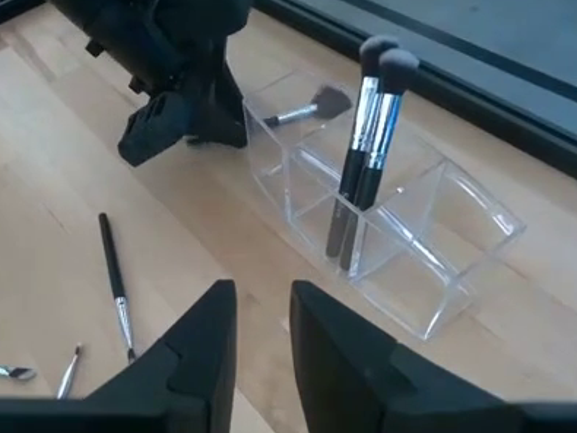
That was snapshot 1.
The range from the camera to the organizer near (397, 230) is 0.349 metres.
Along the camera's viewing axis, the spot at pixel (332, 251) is 0.336 metres out.
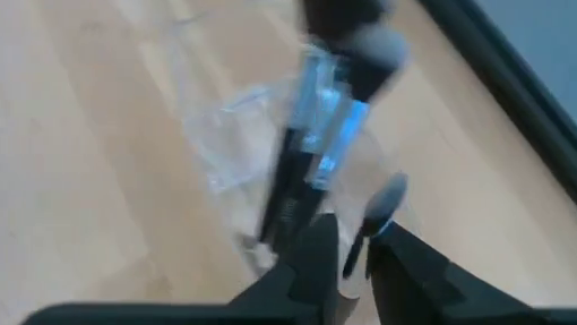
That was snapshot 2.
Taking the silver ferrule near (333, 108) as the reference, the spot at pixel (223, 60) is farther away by 0.100 metres.
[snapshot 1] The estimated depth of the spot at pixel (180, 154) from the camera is 0.408 metres.
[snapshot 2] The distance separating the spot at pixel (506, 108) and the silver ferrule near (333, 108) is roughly 0.146 metres.
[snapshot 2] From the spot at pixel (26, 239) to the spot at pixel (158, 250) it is 0.077 metres.
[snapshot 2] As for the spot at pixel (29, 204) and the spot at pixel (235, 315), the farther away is the spot at pixel (29, 204).
